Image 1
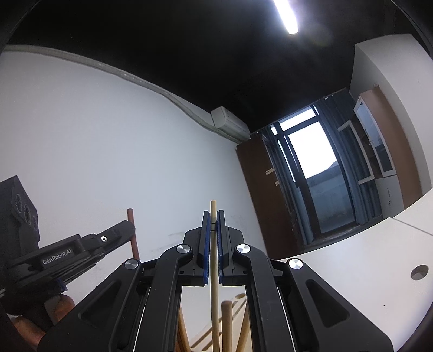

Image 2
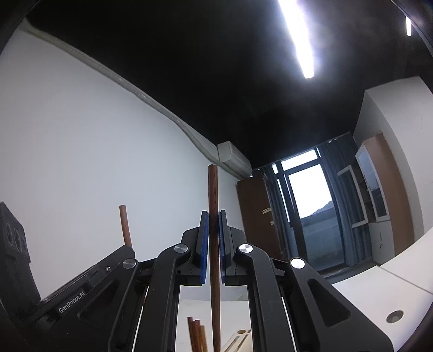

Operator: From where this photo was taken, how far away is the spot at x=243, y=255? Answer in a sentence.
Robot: Looking through the camera, the spot at x=243, y=255 is about 7 cm away.
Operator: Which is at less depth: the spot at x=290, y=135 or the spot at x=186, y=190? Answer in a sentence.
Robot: For the spot at x=290, y=135 versus the spot at x=186, y=190, closer to the camera is the spot at x=186, y=190.
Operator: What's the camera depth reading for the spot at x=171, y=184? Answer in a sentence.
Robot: The distance from the camera to the spot at x=171, y=184 is 127 cm.
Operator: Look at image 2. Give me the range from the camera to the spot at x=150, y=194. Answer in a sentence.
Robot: By my estimate, the spot at x=150, y=194 is 105 cm from the camera.
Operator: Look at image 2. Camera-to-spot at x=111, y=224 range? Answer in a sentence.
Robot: The distance between the lens and the spot at x=111, y=224 is 73 cm.
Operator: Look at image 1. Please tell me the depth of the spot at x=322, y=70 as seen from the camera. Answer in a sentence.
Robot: Seen from the camera, the spot at x=322, y=70 lies at a depth of 174 cm.
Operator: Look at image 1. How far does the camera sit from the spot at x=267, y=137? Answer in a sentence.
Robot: The spot at x=267, y=137 sits 297 cm from the camera.
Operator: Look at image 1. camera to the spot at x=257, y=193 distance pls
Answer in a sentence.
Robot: Seen from the camera, the spot at x=257, y=193 lies at a depth of 217 cm.
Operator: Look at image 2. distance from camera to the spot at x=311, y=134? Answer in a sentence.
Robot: The spot at x=311, y=134 has a depth from the camera of 248 cm.
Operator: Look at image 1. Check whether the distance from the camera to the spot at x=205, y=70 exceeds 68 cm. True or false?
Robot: True.
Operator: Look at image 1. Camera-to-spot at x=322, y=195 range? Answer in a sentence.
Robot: The distance from the camera to the spot at x=322, y=195 is 252 cm.
